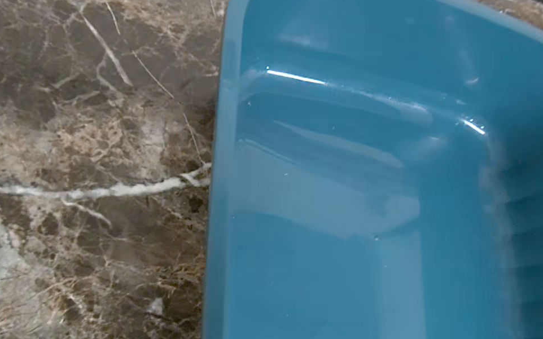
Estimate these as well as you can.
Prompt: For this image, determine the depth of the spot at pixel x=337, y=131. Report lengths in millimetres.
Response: about 256 mm

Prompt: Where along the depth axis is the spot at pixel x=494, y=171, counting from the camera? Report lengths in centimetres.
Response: about 29.8 cm

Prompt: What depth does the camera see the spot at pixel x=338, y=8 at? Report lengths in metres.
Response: about 0.217 m

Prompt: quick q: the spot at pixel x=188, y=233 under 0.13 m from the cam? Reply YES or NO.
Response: NO

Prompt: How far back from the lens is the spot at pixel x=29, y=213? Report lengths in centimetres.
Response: about 17.1 cm

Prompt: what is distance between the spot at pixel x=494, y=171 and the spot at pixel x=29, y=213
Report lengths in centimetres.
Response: about 30.6 cm

